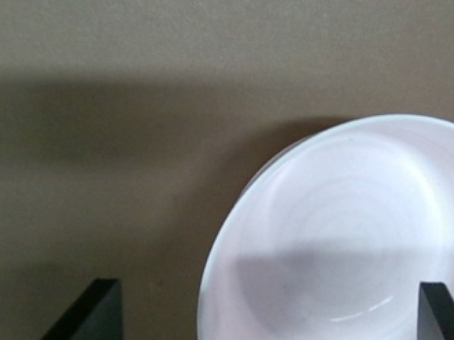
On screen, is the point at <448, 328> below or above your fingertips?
Below

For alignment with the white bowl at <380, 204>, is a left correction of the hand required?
No

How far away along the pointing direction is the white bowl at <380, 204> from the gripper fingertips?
4.7 cm

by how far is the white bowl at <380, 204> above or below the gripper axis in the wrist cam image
Up by 1.4 cm

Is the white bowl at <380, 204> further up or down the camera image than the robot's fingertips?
Up

